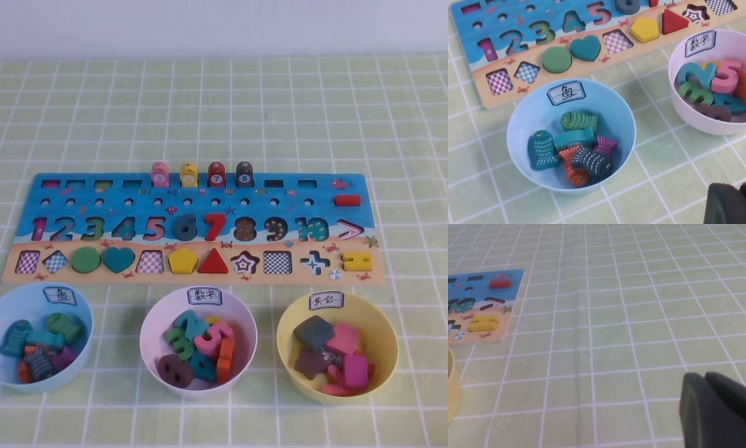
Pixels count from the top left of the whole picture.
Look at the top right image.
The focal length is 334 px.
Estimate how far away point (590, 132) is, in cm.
32.7
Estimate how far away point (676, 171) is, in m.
0.33
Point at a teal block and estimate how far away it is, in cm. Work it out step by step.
Position in the image: (576, 138)
Edge pixels: (555, 142), (594, 135)
Size in pixels = √((594 - 555)² + (142 - 135)²) = 40 px
Real size ≈ 3.8 cm
Distance from the camera = focal length · real size / size in pixels = 334 · 3.8 / 40 = 31.7 cm
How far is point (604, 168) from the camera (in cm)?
30.9
